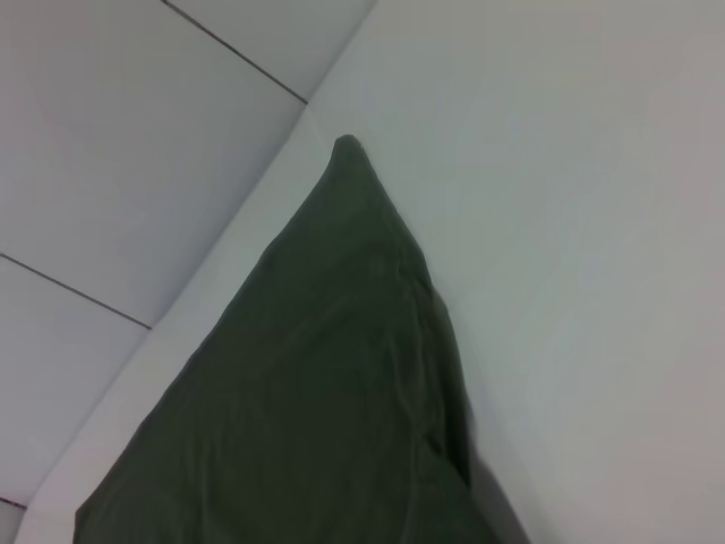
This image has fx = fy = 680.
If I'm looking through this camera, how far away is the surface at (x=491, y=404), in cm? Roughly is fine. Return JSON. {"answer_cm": 29}
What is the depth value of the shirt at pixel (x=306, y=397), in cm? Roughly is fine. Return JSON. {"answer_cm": 44}
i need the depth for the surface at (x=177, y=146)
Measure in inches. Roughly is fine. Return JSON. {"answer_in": 35}
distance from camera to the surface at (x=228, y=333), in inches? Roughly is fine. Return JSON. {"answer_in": 26}
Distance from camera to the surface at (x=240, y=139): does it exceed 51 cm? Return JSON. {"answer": true}
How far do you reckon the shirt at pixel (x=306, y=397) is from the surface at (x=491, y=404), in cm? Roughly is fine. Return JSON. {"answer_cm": 17}
